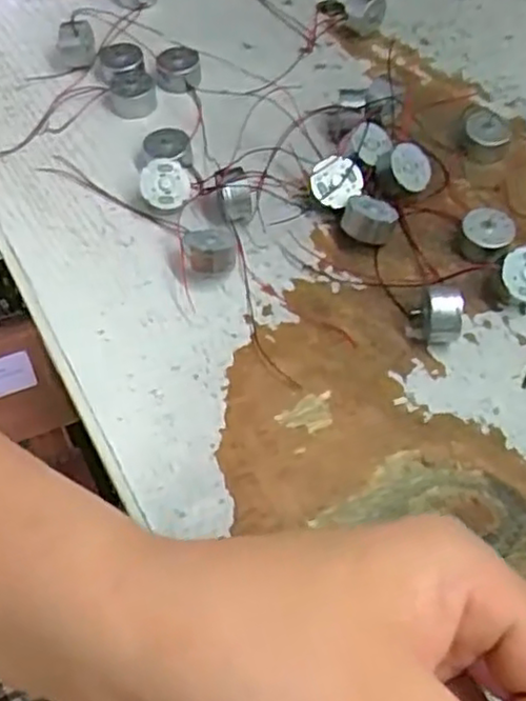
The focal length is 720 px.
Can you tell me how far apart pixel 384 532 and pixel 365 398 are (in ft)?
0.399

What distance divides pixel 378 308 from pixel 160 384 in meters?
0.100

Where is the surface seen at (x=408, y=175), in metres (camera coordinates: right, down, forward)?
(0.069, -0.083, 0.337)

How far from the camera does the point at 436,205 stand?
346mm

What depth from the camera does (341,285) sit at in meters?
0.321

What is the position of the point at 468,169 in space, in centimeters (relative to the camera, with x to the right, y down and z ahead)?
(10.3, -9.0, 35.7)

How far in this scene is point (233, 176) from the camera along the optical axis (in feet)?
1.069

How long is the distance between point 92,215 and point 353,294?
0.433 feet

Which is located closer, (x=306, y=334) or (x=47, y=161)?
(x=306, y=334)

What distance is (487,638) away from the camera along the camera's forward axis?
0.170 metres

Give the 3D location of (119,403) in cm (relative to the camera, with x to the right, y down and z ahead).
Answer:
(-5.8, 2.1, 29.2)

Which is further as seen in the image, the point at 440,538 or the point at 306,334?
the point at 306,334

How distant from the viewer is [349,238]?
1.087 ft

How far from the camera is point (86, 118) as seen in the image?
1.236 feet

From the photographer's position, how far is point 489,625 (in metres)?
0.169

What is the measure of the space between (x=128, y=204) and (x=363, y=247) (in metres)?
0.115

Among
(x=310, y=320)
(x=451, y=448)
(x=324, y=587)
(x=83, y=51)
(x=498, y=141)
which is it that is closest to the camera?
(x=324, y=587)

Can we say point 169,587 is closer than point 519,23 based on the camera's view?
Yes

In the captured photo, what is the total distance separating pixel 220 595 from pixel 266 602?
0.035 feet

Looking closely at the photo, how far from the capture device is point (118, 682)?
0.165 metres

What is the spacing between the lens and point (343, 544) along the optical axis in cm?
17.2

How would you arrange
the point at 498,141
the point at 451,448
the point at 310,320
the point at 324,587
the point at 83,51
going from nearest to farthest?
the point at 324,587, the point at 451,448, the point at 310,320, the point at 498,141, the point at 83,51

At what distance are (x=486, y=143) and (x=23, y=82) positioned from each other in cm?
25.3
